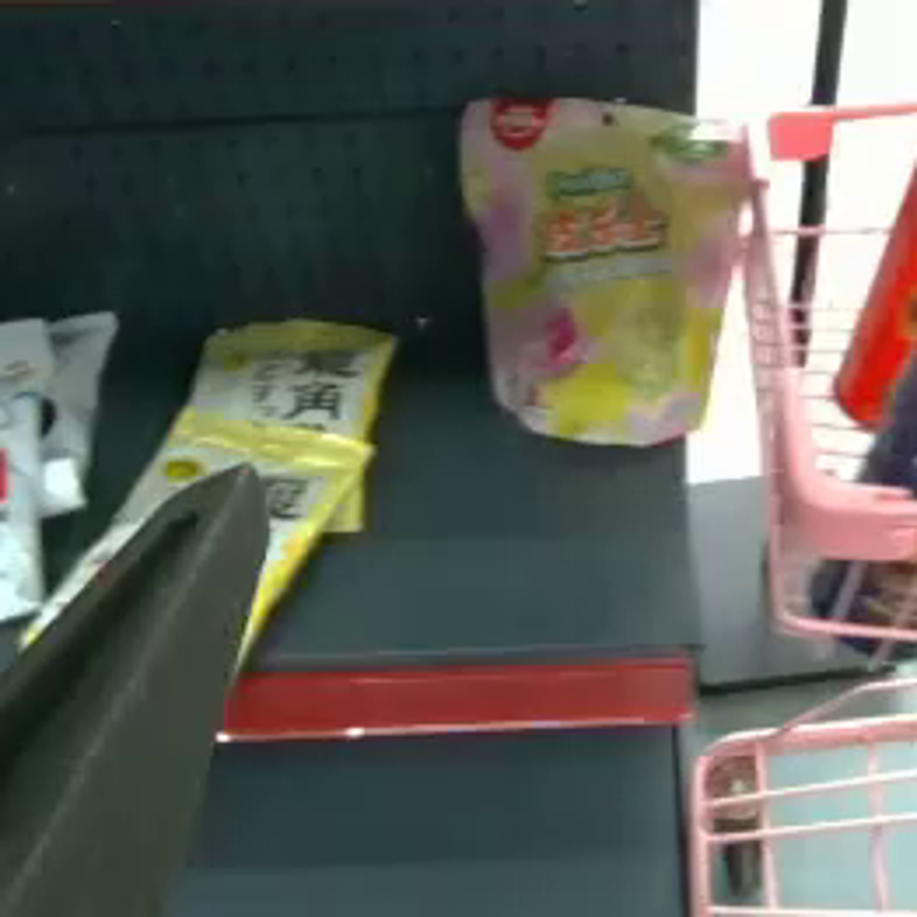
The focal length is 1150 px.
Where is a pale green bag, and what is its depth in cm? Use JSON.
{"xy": [600, 267], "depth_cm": 69.3}
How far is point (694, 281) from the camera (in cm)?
69.4
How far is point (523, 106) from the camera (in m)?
0.679
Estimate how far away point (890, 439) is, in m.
0.439
